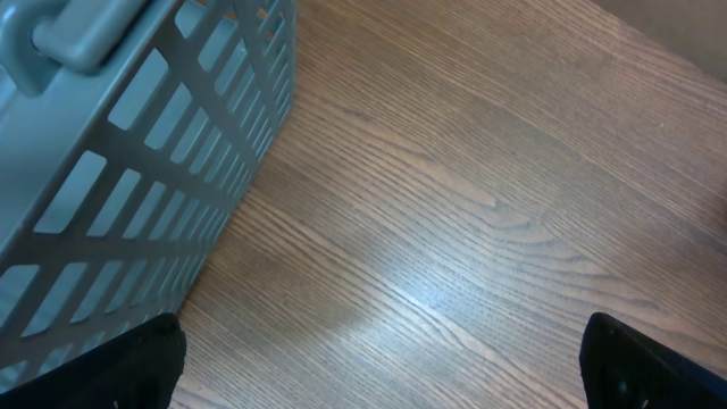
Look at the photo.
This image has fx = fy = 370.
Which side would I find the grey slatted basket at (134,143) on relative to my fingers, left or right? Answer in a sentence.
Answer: With respect to the fingers, the grey slatted basket at (134,143) is located on the left.
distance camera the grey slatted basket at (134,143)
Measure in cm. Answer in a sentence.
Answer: Seen from the camera, the grey slatted basket at (134,143) lies at a depth of 11.4 centimetres.
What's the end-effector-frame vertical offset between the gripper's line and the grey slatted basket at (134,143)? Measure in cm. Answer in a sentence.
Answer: In the wrist view, the vertical jog that puts the tool tip in line with the grey slatted basket at (134,143) is 3.9 centimetres up.
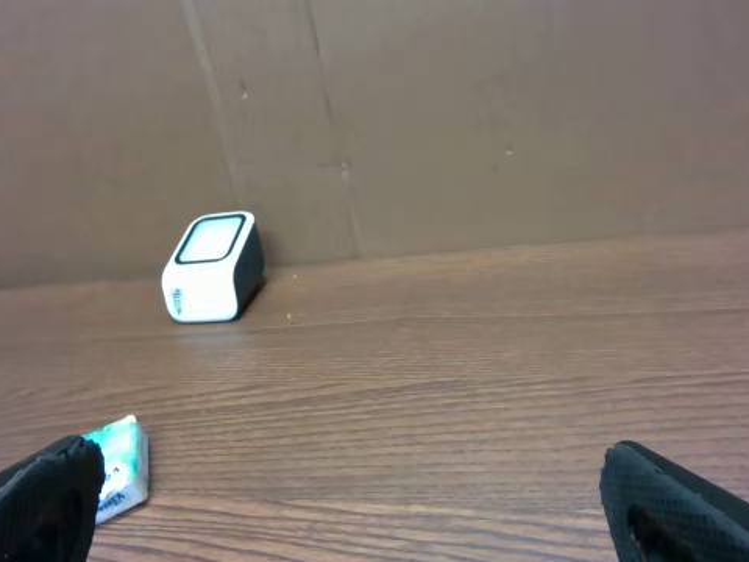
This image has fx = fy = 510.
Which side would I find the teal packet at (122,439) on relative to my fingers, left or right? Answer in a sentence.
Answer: With respect to the fingers, the teal packet at (122,439) is located on the left.
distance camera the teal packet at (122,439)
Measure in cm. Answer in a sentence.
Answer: Seen from the camera, the teal packet at (122,439) lies at a depth of 36.0 centimetres.
